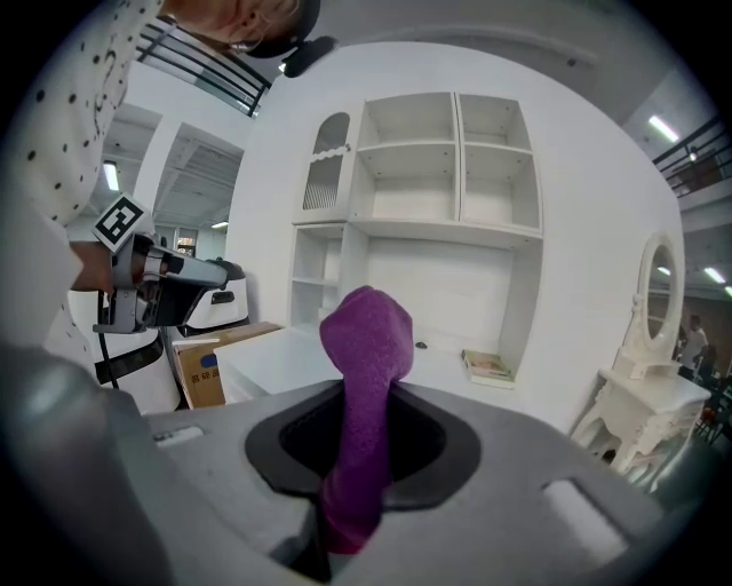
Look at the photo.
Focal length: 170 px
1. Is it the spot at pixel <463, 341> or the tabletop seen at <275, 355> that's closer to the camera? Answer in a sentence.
Comparing how far the spot at pixel <463, 341> and the tabletop seen at <275, 355> are from the camera, the nearer is the tabletop seen at <275, 355>.
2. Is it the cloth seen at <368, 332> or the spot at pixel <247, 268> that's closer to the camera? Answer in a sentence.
Comparing how far the cloth seen at <368, 332> and the spot at pixel <247, 268> are from the camera, the nearer is the cloth seen at <368, 332>.
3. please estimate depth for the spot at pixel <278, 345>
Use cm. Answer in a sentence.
The spot at pixel <278, 345> has a depth from the camera of 61 centimetres.
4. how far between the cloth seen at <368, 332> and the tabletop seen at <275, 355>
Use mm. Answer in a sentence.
Between the cloth seen at <368, 332> and the tabletop seen at <275, 355>, the distance is 569 millimetres.
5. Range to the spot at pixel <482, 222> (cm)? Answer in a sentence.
The camera sees the spot at pixel <482, 222> at a depth of 46 centimetres.
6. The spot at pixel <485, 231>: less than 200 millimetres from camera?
No
